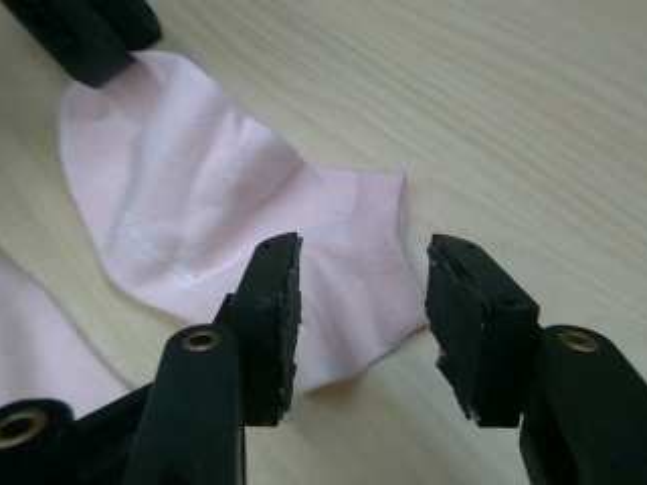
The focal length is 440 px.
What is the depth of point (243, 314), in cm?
7.4
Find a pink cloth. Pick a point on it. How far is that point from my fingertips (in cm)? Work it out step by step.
Where the fingertips would meet: pixel (361, 267), depth ≈ 11.2 cm
Pink cloth: pixel (193, 184), depth ≈ 16.9 cm
Ahead = object depth − fingertip depth = 16.9 − 11.2 = 5.7 cm
Right of the fingertips ≈ -6.0 cm
Down from the fingertips ≈ -2.9 cm
Total distance = √(ahead² + right² + down²) = √(5.7² + (-6.0)² + (-2.9)²) = 8.8 cm
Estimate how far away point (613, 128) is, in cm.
20.1
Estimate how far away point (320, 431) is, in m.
0.144
